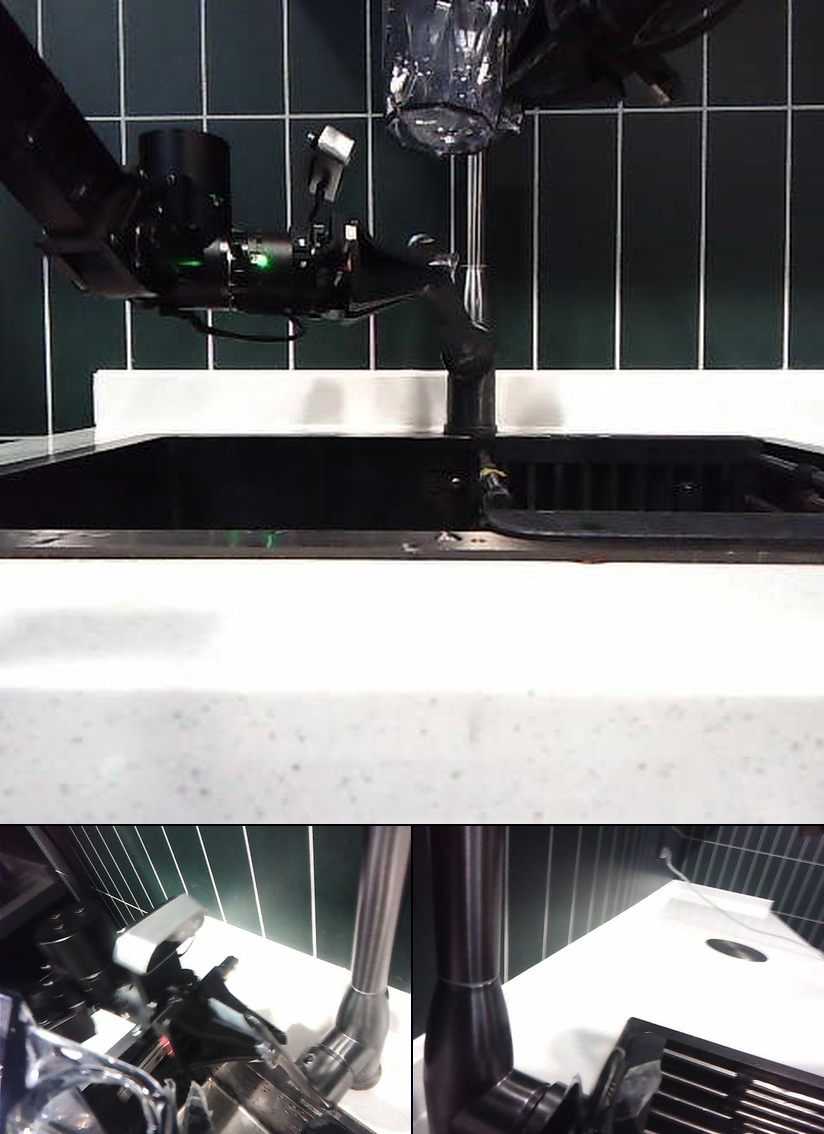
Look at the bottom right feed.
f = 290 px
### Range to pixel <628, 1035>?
Roughly 34.3 cm

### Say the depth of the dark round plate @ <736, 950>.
Roughly 80.9 cm

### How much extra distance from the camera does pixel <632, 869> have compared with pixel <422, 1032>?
Roughly 54.1 cm

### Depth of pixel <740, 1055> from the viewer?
Roughly 35.3 cm

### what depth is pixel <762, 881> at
Roughly 166.5 cm

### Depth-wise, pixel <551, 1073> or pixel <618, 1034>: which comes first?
Pixel <551, 1073>

